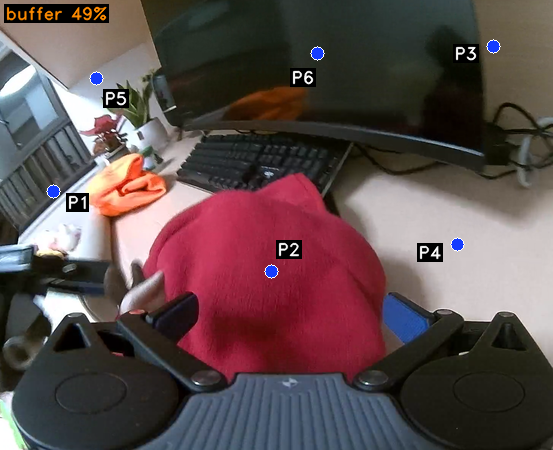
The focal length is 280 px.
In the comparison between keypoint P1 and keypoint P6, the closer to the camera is keypoint P6.
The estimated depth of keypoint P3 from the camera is 22.8 cm.
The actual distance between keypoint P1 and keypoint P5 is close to 178.6 cm.
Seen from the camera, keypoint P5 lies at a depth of 116.1 cm.
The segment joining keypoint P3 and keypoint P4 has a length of 26.7 cm.
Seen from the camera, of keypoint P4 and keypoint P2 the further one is keypoint P4.
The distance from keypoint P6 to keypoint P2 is 22.5 cm.
